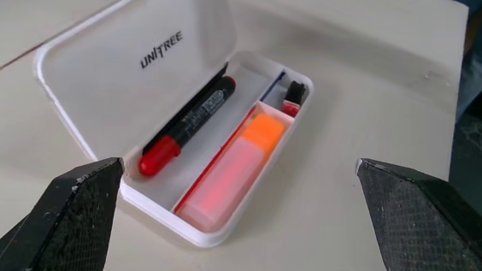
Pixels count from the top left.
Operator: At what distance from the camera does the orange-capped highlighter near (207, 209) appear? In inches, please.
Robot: Its depth is about 9.0 inches.
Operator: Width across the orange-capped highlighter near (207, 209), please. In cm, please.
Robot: roughly 3.1 centimeters
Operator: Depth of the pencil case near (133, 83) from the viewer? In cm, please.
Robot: 23.9 centimeters from the camera.
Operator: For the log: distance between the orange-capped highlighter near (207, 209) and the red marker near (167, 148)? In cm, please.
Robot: ~5.4 centimeters
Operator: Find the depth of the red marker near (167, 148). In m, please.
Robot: Maybe 0.249 meters.
